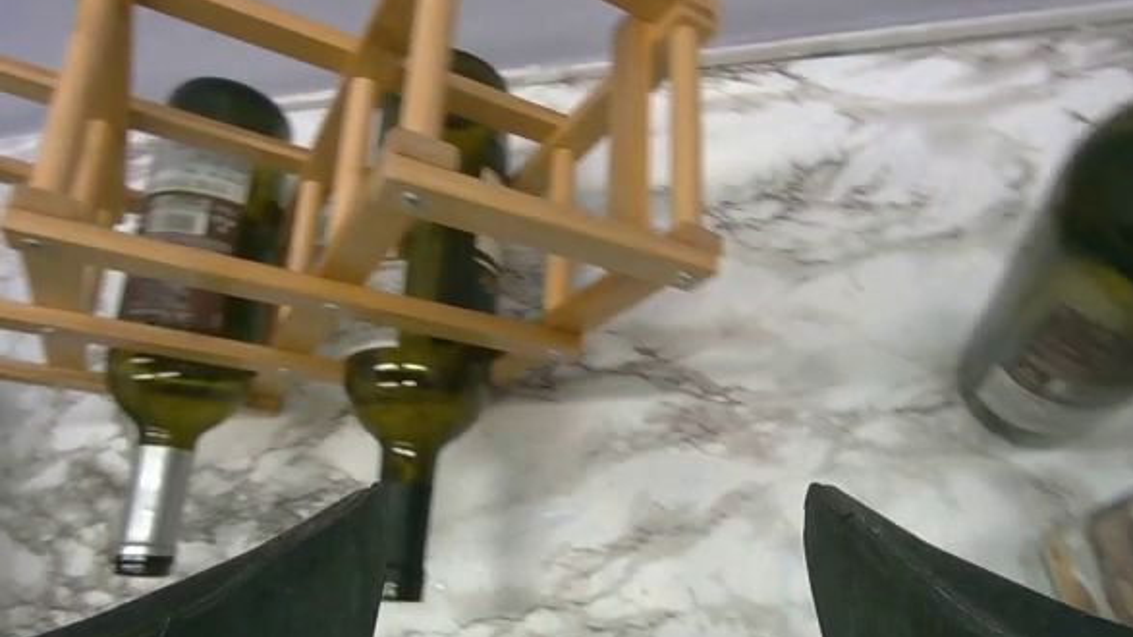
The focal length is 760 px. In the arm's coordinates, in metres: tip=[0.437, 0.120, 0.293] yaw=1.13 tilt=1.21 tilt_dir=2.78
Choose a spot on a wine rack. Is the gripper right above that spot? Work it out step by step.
Wine rack: at (70, 199)
Going straight down, the gripper lands at: (734, 608)
Offset right in the picture ≈ -0.208 m
Offset up in the picture ≈ 0.133 m
Picture right, in the arm's axes = (cos(yaw), sin(yaw)) = (cos(1.13), sin(1.13)) = (0.427, 0.904)
Picture up, in the arm's axes = (-sin(yaw), cos(yaw)) = (-0.904, 0.427)
Move = offset right × picture right + offset up × picture up = -0.208 × (0.427, 0.904) + 0.133 × (-0.904, 0.427) = (-0.209, -0.131) m
Target = tip + move = (0.437, 0.120) + (-0.209, -0.131) = (0.228, -0.011) m
Distance to move = √((-0.209)² + (-0.131)²) = 0.247 m
Lined up (within 0.02 m)? 0.247 ≥ 0.02, so no
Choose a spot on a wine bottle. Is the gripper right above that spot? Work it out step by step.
Wine bottle: at (414, 387)
Going straight down, the gripper lands at: (734, 608)
Offset right in the picture ≈ -0.135 m
Offset up in the picture ≈ 0.099 m
Picture right, in the arm's axes = (cos(yaw), sin(yaw)) = (cos(1.13), sin(1.13)) = (0.427, 0.904)
Picture up, in the arm's axes = (-sin(yaw), cos(yaw)) = (-0.904, 0.427)
Move = offset right × picture right + offset up × picture up = -0.135 × (0.427, 0.904) + 0.099 × (-0.904, 0.427) = (-0.147, -0.080) m
Target = tip + move = (0.437, 0.120) + (-0.147, -0.080) = (0.290, 0.040) m
Distance to move = √((-0.147)² + (-0.080)²) = 0.167 m
Lined up (within 0.02 m)? 0.167 ≥ 0.02, so no
